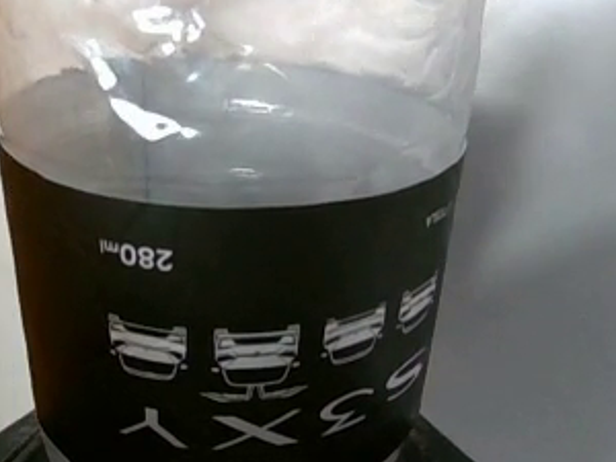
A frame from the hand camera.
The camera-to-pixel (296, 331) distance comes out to 9.2 cm.
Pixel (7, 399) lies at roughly 18.0 cm from the camera.
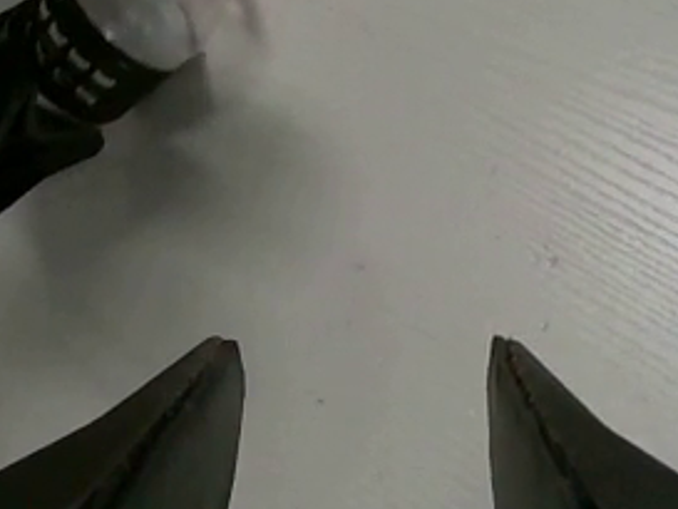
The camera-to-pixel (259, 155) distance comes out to 40.6 cm.
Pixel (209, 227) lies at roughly 41.2 cm from the camera.
